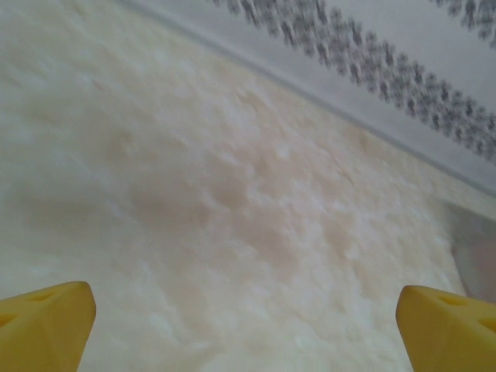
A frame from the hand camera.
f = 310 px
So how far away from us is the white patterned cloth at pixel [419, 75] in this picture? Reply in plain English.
About 44.6 cm from the camera.

